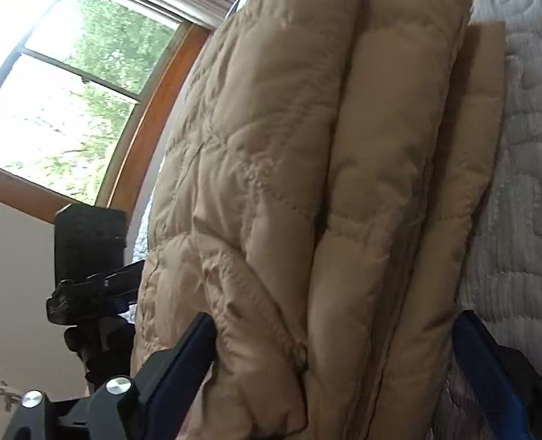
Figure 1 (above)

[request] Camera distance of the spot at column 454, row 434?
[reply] Approximately 8.9 centimeters.
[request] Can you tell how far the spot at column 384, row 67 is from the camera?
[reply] 9.2 centimeters or so.
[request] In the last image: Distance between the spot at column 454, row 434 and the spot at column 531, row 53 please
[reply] Roughly 15.7 centimeters.
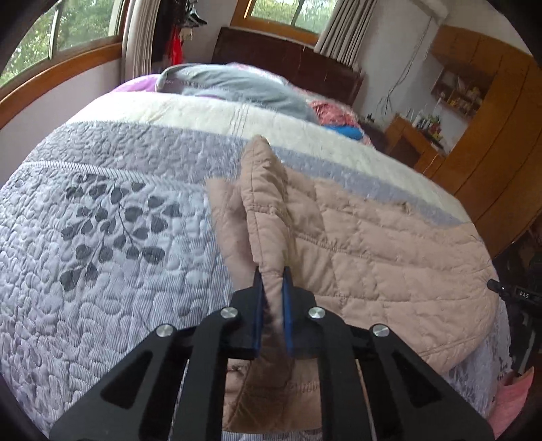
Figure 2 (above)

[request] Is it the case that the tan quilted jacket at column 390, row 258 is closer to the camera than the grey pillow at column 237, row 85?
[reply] Yes.
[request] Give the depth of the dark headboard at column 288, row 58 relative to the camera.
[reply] 178.6 centimeters from the camera.
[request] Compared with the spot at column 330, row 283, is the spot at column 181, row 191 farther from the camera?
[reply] Yes.
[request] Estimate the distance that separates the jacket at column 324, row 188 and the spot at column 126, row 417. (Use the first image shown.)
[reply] It comes to 8.4 centimeters.
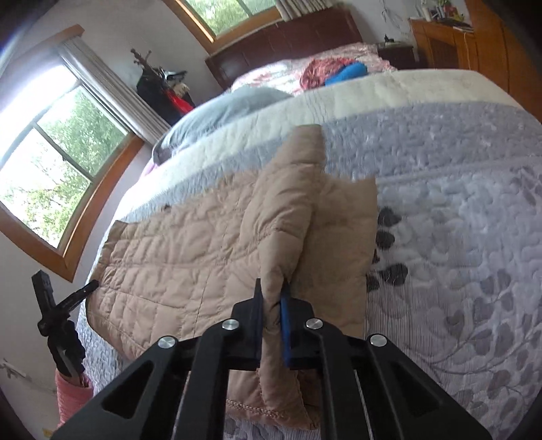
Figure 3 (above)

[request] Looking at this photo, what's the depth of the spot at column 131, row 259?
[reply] That's 31.8 centimeters.
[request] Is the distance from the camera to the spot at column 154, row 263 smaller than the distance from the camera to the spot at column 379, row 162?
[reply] No.
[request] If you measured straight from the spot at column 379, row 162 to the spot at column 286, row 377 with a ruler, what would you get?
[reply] I get 24.0 centimeters.
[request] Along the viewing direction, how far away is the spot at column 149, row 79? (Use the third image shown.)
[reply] It's roughly 144.5 centimeters from the lens.
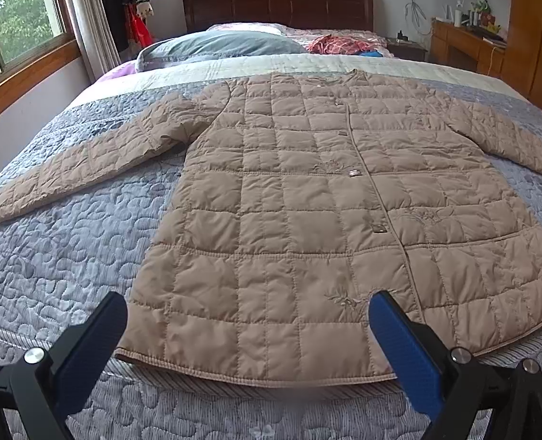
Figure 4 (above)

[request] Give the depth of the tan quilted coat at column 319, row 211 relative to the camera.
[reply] 30.5 centimeters.
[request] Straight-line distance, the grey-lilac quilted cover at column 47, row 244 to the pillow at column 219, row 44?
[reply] ~98.8 centimeters
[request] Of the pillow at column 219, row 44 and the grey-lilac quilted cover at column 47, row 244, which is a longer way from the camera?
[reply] The pillow is more distant.
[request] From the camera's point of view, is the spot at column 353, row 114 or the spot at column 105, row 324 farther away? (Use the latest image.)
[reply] The spot at column 353, row 114 is deeper.
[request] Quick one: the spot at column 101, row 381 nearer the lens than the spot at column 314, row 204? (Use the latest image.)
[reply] Yes.
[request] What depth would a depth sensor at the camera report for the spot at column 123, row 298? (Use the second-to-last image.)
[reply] Roughly 25.3 centimeters.
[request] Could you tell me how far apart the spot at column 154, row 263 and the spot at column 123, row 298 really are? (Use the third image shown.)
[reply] About 8.2 centimeters apart.
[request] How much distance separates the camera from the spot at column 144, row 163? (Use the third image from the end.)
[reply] 25.5 centimeters from the camera.
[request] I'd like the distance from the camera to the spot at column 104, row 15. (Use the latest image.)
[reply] I'd estimate 139.8 centimeters.
